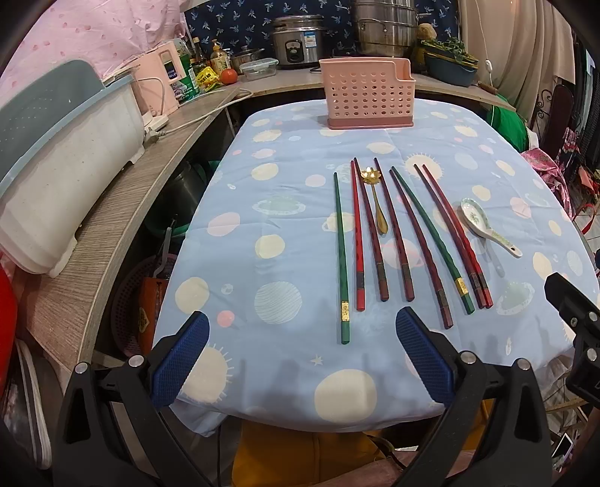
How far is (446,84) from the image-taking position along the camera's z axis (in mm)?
574

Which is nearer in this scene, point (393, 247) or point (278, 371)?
point (278, 371)

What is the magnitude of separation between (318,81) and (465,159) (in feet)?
1.644

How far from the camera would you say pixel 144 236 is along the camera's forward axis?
57.8cm

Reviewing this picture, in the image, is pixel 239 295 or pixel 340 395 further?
pixel 239 295

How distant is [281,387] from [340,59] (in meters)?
0.526

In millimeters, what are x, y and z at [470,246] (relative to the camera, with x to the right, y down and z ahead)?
(199, 4, 217)

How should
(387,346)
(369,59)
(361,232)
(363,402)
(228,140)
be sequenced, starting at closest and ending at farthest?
(363,402) < (387,346) < (361,232) < (369,59) < (228,140)

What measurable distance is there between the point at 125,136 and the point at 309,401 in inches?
19.23

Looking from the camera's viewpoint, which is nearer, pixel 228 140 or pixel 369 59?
pixel 369 59

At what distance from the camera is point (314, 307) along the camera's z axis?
21.3cm

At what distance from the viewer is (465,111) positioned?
1.528 feet

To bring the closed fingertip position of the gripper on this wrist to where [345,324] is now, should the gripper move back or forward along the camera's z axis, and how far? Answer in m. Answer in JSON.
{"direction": "forward", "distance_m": 0.063}

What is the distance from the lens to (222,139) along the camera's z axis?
0.697 meters

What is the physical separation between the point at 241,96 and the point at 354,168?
0.525m

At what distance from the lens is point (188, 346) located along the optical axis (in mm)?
85

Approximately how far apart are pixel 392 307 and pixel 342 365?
0.071 meters

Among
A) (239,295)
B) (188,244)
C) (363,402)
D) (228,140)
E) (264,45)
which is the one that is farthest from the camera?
(264,45)

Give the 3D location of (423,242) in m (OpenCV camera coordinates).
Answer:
(0.136, 0.000, 0.232)

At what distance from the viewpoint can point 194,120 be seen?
1.372 ft

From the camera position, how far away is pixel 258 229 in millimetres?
286

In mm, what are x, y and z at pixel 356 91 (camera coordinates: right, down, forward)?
(103, -283, 357)

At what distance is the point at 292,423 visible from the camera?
0.156m

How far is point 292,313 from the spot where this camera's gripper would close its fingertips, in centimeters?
8.9

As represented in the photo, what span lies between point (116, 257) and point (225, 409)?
209 millimetres

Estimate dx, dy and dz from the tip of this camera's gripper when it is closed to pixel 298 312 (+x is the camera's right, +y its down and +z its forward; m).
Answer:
(-0.002, 0.032, 0.082)

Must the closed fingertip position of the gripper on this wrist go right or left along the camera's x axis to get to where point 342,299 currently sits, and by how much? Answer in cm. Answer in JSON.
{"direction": "right", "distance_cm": 4.0}
